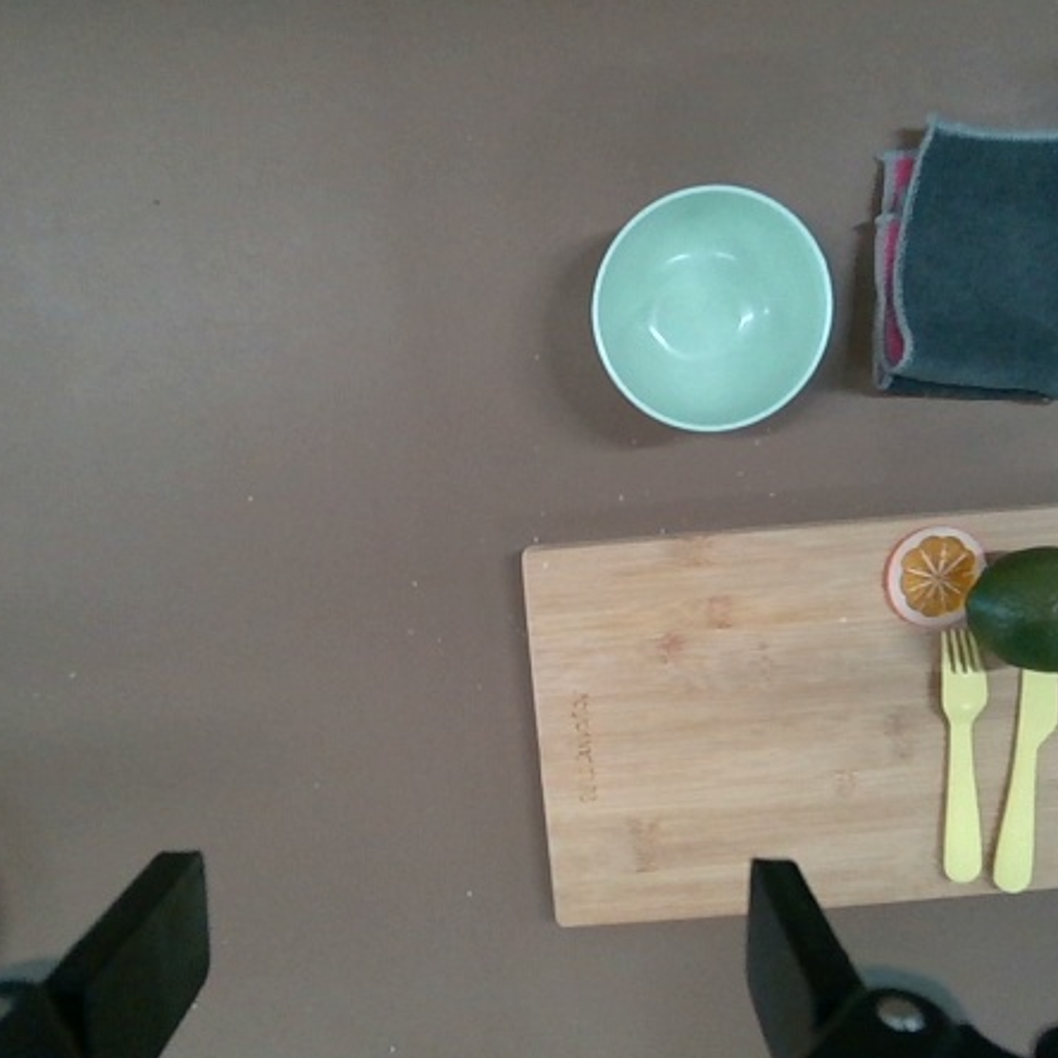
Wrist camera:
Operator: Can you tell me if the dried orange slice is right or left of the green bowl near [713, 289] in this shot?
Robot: right
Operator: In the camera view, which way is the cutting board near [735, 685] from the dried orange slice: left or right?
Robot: left
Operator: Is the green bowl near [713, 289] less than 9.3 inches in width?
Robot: yes
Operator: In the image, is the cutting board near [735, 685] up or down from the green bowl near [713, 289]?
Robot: down
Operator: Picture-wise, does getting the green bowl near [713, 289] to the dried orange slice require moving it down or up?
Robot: down
